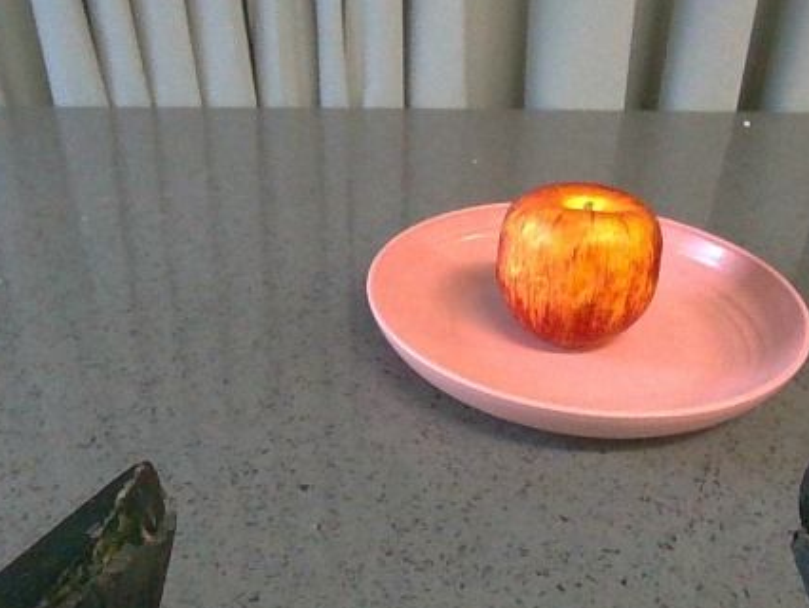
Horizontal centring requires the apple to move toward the left.
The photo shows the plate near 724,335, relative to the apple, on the right.
